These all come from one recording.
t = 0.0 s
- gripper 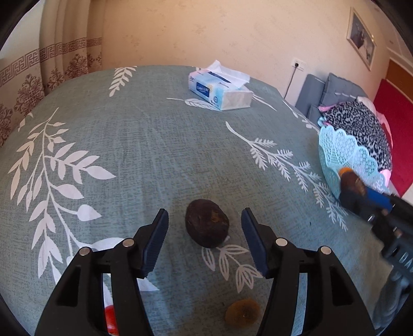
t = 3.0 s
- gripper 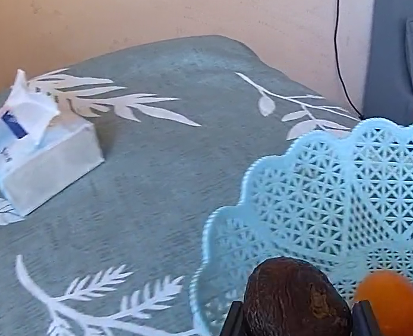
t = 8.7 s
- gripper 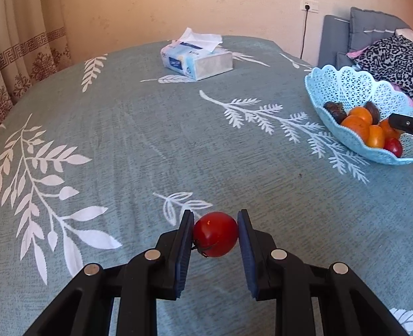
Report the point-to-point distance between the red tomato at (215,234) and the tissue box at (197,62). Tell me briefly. roughly 30.2cm
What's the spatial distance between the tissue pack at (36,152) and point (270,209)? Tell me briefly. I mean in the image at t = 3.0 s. Approximately 19.1cm.
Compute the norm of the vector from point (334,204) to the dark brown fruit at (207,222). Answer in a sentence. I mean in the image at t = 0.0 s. I get 22.0cm.
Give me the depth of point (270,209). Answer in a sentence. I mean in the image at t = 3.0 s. It's 20.5cm away.
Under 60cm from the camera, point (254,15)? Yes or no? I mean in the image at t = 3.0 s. no
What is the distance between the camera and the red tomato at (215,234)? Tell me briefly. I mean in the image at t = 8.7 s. 11.0cm or so.
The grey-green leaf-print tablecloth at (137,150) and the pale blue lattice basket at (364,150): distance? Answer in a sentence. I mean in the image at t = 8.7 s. The distance is about 25.5cm.
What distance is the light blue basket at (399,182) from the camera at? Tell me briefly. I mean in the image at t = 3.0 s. Close to 21.3cm.
